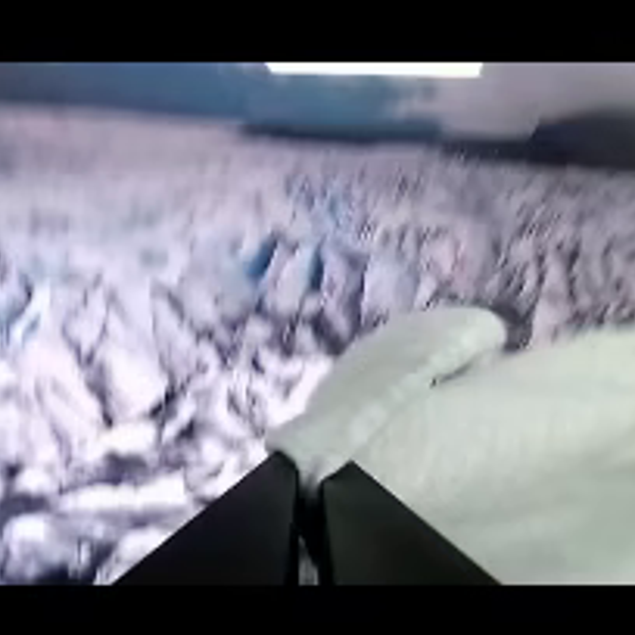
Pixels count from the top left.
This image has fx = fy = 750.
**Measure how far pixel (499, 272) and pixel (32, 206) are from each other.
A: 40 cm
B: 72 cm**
A: 40 cm

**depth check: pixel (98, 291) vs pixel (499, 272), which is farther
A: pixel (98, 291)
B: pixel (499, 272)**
B: pixel (499, 272)

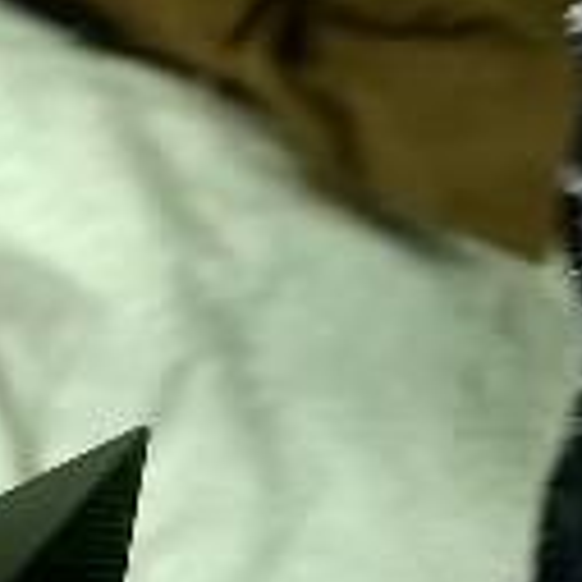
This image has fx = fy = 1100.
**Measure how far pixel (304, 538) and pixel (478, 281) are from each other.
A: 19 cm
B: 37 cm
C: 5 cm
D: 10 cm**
D: 10 cm

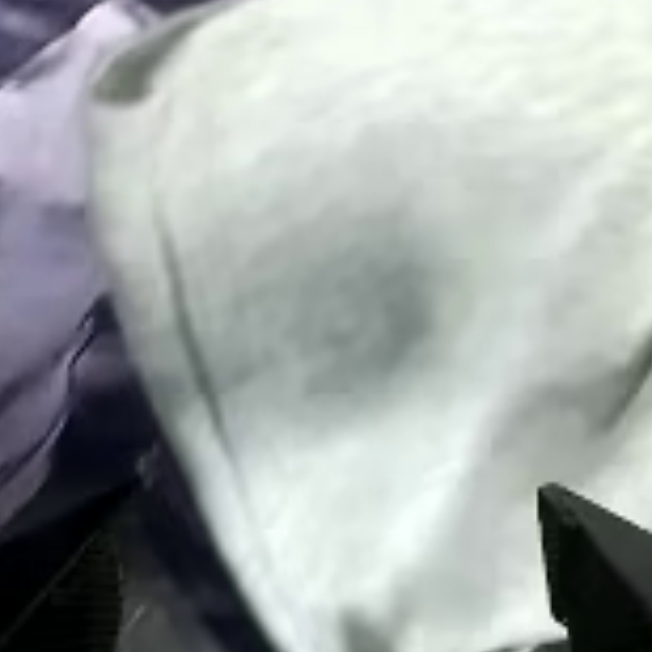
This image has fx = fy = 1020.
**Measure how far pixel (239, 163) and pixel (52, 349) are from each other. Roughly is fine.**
5 cm

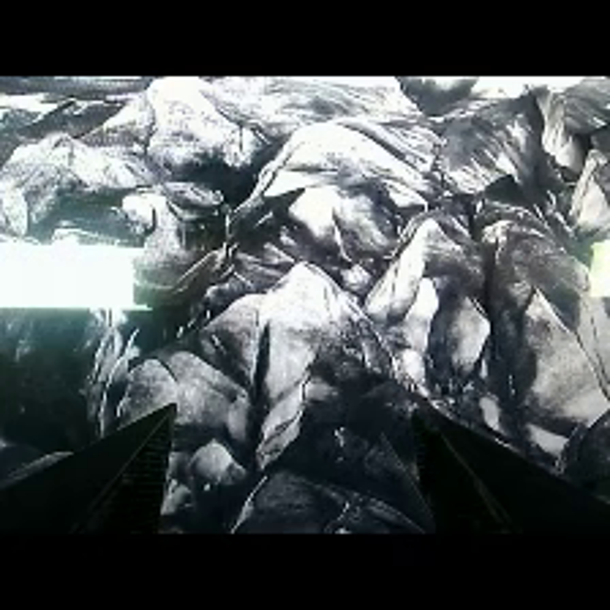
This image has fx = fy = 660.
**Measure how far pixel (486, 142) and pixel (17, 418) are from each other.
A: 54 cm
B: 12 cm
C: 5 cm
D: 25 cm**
D: 25 cm

